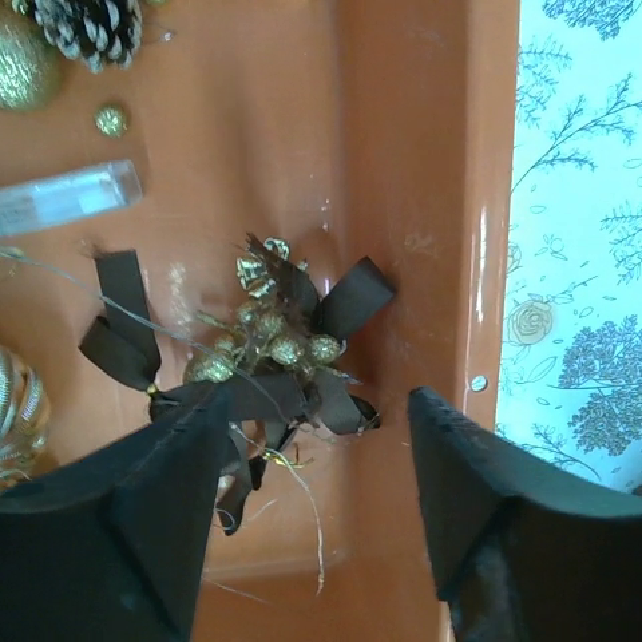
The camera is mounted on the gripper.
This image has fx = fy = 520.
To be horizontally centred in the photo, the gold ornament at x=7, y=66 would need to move right.
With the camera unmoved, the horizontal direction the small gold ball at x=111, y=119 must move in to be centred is right.
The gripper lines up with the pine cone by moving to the left.
